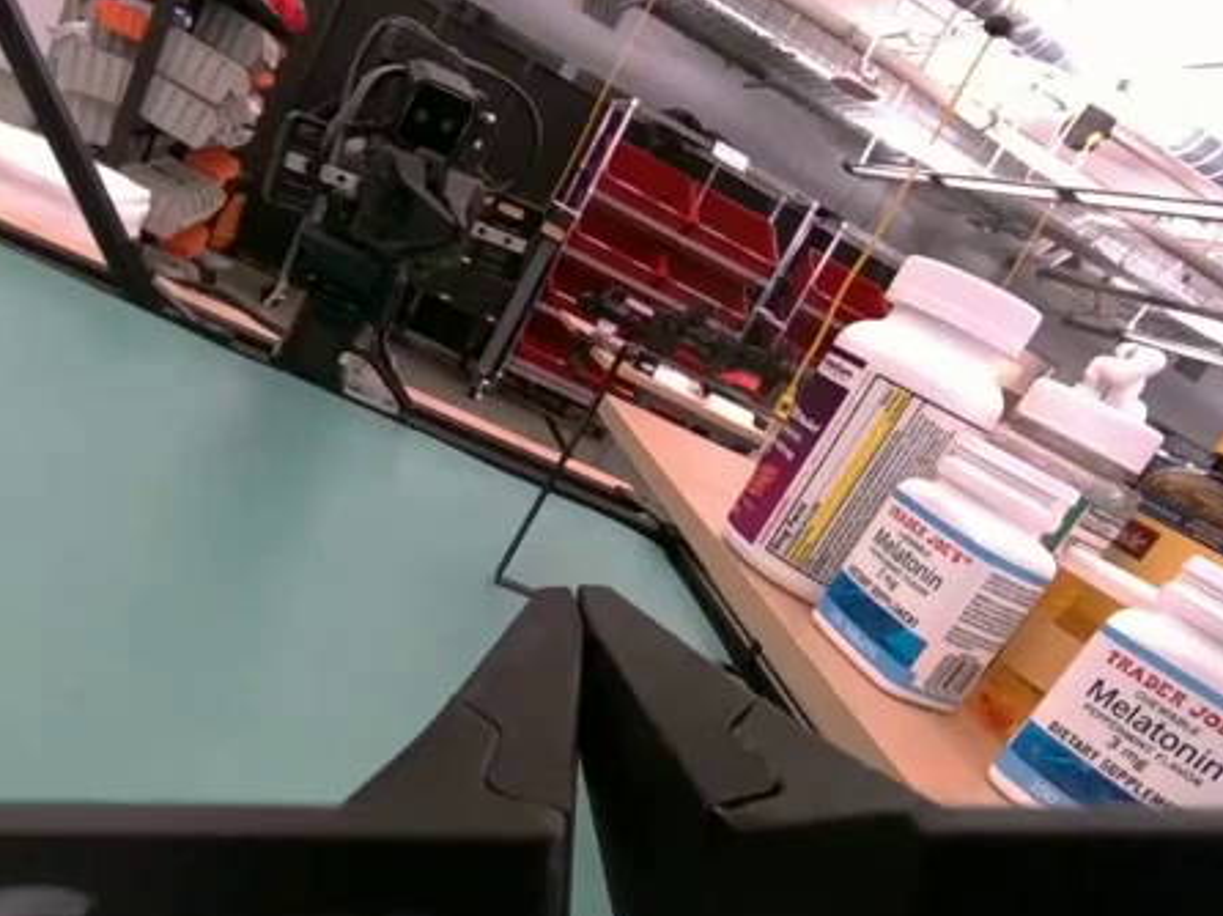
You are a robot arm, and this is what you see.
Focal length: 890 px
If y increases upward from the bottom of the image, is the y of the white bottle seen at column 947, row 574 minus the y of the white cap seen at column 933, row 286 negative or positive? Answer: Negative.
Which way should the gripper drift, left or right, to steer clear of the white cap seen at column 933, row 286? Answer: Left.
